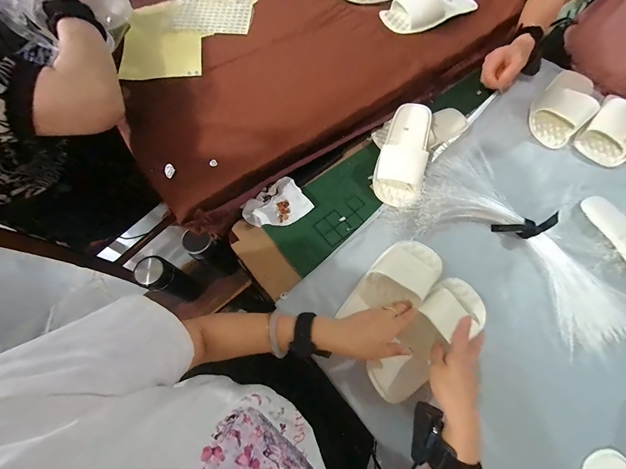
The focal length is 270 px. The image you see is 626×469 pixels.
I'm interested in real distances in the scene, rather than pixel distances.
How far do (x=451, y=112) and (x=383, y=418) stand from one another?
0.660 m

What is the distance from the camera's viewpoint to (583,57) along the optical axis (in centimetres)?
73.7

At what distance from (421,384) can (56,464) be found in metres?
0.423

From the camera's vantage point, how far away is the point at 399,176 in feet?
1.805

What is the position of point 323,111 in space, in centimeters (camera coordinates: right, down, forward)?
(2.0, -24.8, 53.6)

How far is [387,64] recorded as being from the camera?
1.914ft

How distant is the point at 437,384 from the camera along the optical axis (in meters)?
0.351

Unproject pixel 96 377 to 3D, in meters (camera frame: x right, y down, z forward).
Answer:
(-0.163, 0.108, 0.200)

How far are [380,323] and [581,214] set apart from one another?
523mm

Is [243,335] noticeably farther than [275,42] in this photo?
No

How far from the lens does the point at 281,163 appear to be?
0.482m

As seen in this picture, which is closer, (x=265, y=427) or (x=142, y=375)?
(x=142, y=375)

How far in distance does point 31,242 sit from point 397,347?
2.878 ft

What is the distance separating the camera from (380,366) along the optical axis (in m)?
0.402

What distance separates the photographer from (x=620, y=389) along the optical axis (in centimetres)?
42.3

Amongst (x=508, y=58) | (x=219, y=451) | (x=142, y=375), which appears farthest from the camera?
(x=508, y=58)

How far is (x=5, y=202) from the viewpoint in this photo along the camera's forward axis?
547 millimetres

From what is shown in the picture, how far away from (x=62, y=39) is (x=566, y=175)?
0.995m

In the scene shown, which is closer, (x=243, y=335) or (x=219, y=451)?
(x=219, y=451)

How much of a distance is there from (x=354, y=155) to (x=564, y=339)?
51.3cm

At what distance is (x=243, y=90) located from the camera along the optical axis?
50.5cm

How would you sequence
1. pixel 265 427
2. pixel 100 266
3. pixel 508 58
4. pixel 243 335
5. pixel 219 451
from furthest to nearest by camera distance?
pixel 100 266
pixel 508 58
pixel 243 335
pixel 265 427
pixel 219 451

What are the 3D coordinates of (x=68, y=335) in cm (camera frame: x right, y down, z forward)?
(-21.4, 8.9, 23.3)
